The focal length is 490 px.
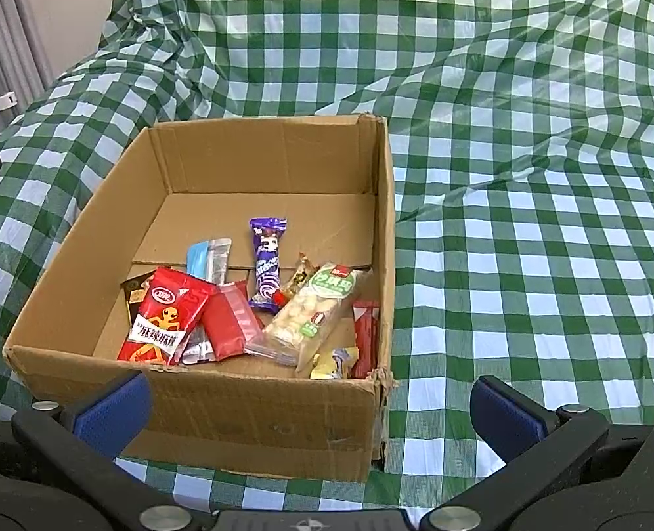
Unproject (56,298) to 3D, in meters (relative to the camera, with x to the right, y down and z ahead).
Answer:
(-0.227, 0.028, 0.369)

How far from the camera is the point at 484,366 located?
0.41m

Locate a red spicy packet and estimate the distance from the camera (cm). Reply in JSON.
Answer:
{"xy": [165, 324], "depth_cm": 40.2}

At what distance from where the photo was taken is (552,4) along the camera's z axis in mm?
609

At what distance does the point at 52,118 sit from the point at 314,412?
481 mm

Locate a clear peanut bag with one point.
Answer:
(313, 314)

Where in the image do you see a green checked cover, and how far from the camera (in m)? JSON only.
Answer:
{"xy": [579, 150], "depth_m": 0.628}

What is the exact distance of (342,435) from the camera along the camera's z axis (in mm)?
310

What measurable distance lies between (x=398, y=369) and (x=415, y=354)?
2.4 cm

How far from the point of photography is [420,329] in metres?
0.45

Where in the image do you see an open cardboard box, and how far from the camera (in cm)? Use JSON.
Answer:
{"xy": [211, 413], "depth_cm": 31.0}

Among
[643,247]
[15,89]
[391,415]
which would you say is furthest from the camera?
[15,89]

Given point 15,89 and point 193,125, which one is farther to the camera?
point 15,89

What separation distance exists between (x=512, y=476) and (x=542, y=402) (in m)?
0.35

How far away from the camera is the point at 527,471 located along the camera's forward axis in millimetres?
67

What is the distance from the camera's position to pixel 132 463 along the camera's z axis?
0.37m

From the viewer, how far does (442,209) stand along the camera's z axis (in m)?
0.59

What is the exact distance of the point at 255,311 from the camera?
17.45 inches

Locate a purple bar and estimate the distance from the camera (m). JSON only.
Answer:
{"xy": [267, 265], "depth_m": 0.462}

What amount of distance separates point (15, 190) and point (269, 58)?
46.3 centimetres

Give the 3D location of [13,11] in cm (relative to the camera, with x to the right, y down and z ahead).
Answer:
(-69.8, -56.9, 82.5)

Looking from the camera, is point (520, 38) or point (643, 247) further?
point (520, 38)
